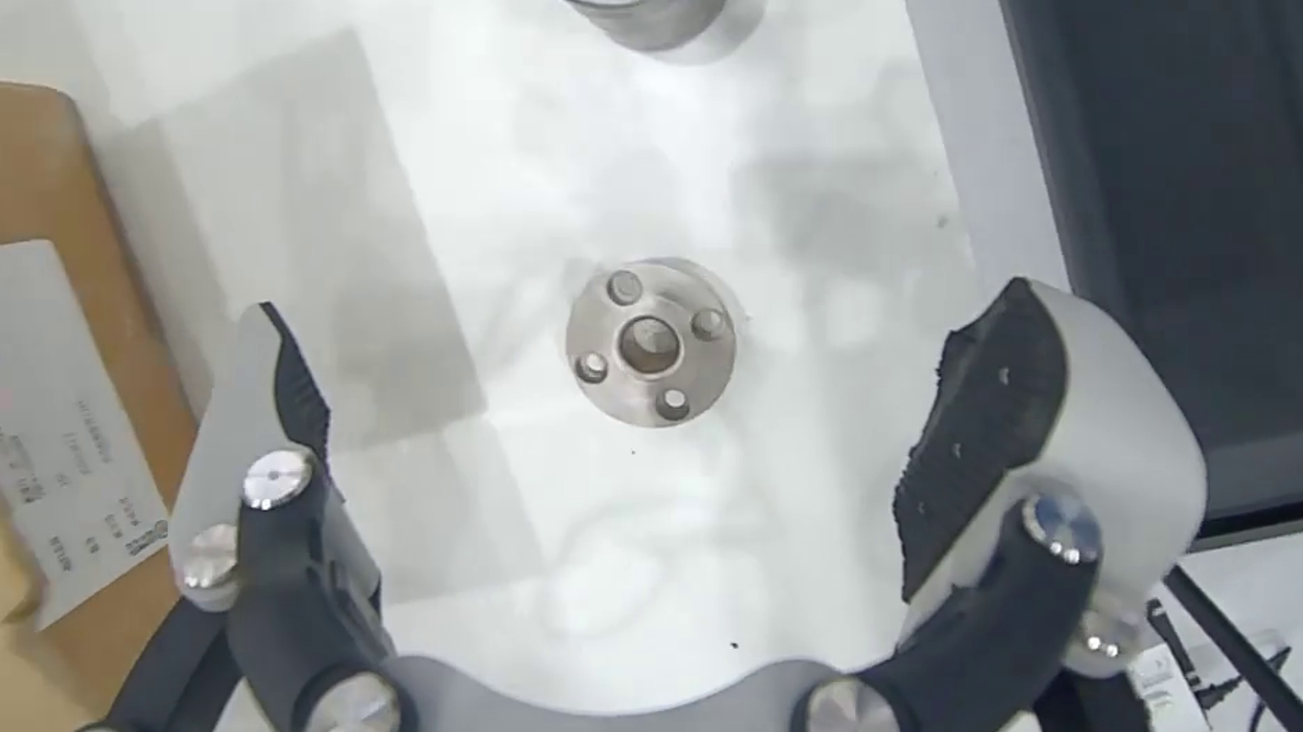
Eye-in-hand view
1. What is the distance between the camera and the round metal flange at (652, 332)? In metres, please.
0.219 metres
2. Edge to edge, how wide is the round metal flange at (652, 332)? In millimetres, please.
57 millimetres
